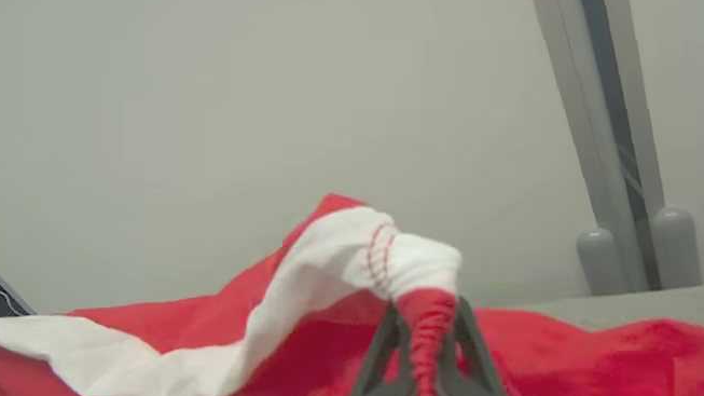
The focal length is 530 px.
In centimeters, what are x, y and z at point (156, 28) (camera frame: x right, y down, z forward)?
(-19.8, -17.1, 59.8)

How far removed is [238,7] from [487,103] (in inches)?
10.01

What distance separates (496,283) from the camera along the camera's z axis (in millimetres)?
595

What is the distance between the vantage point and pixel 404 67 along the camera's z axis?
0.51 metres

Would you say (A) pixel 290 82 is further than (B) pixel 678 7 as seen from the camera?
Yes

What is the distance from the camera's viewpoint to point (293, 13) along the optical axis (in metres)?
0.53

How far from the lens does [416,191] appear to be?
1.887 ft

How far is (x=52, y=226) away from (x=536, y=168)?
71.6 centimetres

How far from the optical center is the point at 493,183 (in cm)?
53.5

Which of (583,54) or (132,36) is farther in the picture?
(132,36)

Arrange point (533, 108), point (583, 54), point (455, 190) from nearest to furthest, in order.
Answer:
1. point (583, 54)
2. point (533, 108)
3. point (455, 190)

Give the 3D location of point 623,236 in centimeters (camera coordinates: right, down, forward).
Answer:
(27.7, 3.8, 51.4)

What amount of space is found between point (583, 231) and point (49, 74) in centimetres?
63.7

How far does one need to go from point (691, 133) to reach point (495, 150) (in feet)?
0.57

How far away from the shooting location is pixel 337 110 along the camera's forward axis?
56.3 cm

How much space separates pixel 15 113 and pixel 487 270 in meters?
0.63

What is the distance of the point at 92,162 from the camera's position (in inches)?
29.16

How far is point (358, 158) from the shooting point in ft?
1.91

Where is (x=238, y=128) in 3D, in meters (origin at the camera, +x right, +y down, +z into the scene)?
(-0.124, -0.074, 0.624)

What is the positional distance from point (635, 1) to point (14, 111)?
0.73m

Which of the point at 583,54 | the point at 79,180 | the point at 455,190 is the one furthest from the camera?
the point at 79,180

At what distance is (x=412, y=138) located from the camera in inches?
21.45
